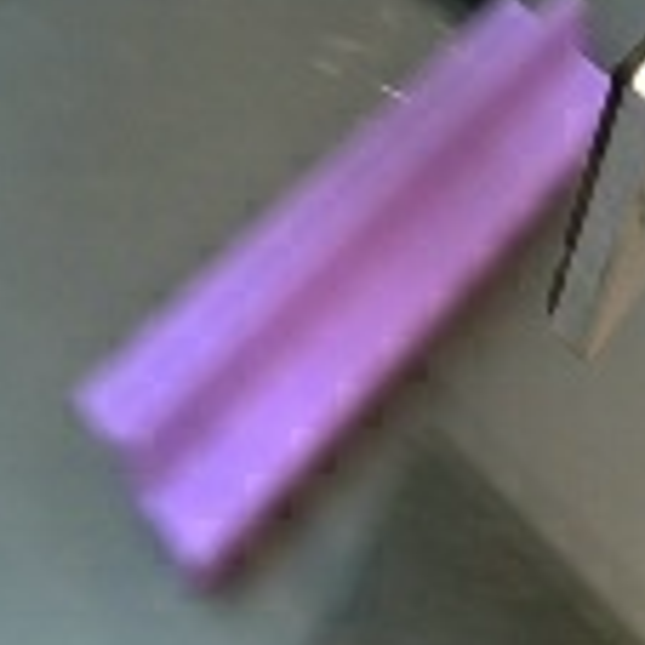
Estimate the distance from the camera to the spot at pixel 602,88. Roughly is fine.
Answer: 24 centimetres from the camera.
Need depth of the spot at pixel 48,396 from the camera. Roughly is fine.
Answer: Roughly 23 centimetres.
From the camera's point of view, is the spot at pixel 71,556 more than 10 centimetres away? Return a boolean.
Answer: True
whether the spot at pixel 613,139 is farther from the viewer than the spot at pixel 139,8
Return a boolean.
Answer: False
